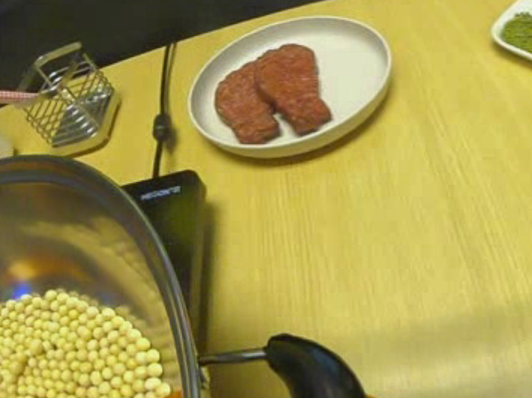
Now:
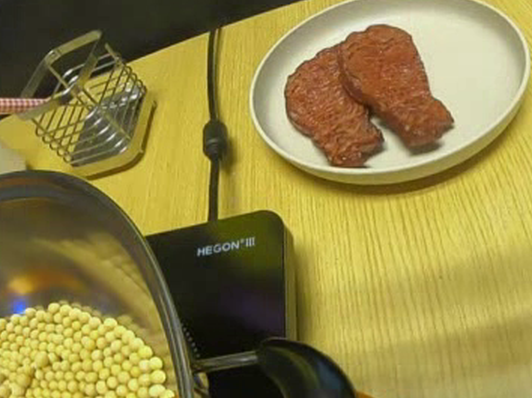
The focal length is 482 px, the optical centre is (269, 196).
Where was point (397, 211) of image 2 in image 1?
[283, 178]
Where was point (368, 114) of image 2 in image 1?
[271, 110]
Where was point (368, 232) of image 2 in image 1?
[262, 194]
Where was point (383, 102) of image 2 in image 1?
[282, 101]
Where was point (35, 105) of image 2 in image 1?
[27, 98]
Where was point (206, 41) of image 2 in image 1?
[162, 53]
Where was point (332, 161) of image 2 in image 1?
[241, 141]
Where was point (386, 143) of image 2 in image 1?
[281, 129]
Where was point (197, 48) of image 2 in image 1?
[155, 59]
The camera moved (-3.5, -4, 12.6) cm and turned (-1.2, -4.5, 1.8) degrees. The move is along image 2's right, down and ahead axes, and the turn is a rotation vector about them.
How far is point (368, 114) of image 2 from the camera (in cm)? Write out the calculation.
Same point in image 1: (271, 110)
Lens distortion: too large to triangulate
Depth: about 32.5 cm
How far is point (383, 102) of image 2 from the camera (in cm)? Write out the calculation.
Same point in image 1: (282, 101)
Lens distortion: too large to triangulate
Depth: about 31.0 cm
